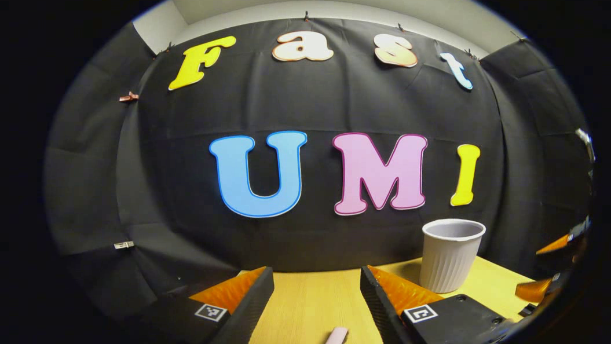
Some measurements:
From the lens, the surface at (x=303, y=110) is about 54 centimeters away.
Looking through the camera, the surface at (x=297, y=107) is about 54 centimeters away.
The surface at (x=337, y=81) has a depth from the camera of 54 centimeters.
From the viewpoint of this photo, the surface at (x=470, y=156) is 56 centimeters away.
